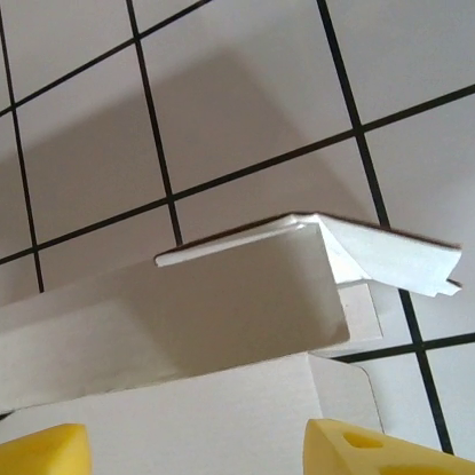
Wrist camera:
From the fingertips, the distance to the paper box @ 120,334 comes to 3 centimeters.
